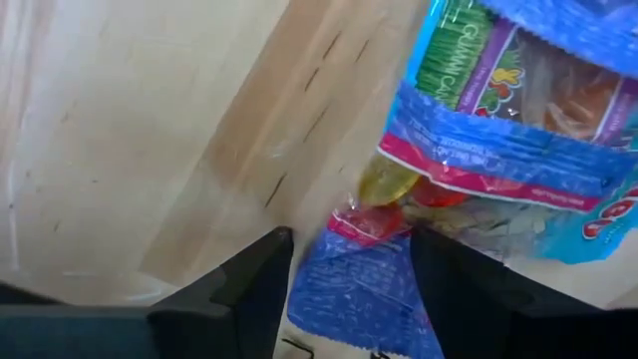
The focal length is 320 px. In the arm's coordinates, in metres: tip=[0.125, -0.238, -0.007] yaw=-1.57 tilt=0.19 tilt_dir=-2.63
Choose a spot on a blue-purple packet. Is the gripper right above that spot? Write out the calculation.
Blue-purple packet: at (351, 283)
Spot straight below the gripper: (351, 239)
Gap right in the picture ≈ 0.000 m
Gap up in the picture ≈ -0.017 m
Picture right, in the arm's axes = (cos(yaw), sin(yaw)) = (cos(-1.57), sin(-1.57)) = (0.001, -1.000)
Picture up, in the arm's axes = (-sin(yaw), cos(yaw)) = (1.000, 0.001)
Move = gap right * picture right + gap up * picture up = 0.000 * (0.001, -1.000) + (-0.017) * (1.000, 0.001) = (-0.017, 0.000) m
Target = tip + move = (0.125, -0.238) + (-0.017, 0.000) = (0.108, -0.238) m
Distance to move = sqrt((-0.017)^2 + 0.000^2) = 0.017 m
Lined up (within 0.02 m)? 0.017 < 0.02, so yes
